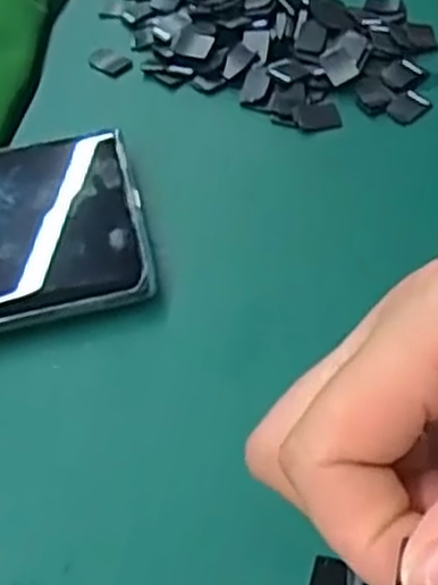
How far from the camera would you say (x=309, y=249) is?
0.267 meters

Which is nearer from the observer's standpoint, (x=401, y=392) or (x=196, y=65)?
(x=401, y=392)

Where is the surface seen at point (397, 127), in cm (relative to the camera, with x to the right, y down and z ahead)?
(6.4, -5.8, 29.2)

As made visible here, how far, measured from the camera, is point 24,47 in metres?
0.327

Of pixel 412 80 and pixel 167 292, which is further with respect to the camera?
pixel 412 80

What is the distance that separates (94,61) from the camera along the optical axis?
0.333m

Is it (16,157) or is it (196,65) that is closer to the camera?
(16,157)

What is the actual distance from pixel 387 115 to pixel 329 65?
31 mm

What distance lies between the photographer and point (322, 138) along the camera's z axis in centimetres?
29.3

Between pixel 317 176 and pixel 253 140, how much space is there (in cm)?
2.9

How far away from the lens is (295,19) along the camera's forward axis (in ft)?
1.064

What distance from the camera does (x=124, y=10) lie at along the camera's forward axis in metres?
0.351

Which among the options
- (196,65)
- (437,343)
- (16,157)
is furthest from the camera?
(196,65)

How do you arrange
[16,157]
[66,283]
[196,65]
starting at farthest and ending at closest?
[196,65], [16,157], [66,283]

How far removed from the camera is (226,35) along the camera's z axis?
0.322 metres

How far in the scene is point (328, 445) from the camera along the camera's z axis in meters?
0.141

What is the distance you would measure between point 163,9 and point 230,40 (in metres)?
0.038

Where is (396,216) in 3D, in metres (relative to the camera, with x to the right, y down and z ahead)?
(0.059, -0.025, 0.273)

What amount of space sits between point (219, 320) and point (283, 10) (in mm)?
139

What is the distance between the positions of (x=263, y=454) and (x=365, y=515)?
0.026 meters

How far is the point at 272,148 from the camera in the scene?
0.961 feet

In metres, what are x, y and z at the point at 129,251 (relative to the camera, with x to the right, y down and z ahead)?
(-0.026, -0.012, 0.254)

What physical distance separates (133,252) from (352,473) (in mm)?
130
